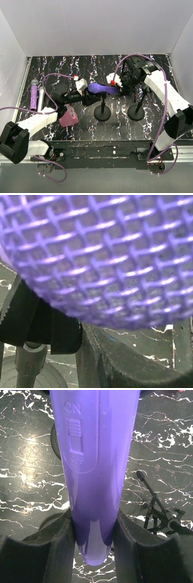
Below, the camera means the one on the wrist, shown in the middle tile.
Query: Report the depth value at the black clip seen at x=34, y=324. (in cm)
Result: 11.8 centimetres
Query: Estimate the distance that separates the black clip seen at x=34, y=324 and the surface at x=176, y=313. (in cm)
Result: 6.8 centimetres
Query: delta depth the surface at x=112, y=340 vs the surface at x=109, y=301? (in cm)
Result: 3.9 centimetres
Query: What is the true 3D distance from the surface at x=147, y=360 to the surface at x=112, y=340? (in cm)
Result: 1.8 centimetres
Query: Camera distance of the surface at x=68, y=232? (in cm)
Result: 5.6 centimetres
